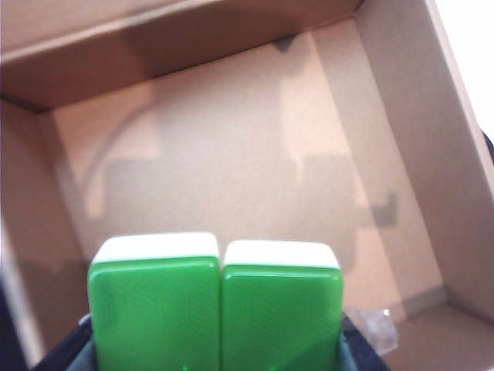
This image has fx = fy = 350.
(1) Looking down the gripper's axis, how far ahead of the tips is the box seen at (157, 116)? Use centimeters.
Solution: 12.5
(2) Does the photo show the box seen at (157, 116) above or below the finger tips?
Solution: above
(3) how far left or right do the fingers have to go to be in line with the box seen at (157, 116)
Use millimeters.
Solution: 46 to the left
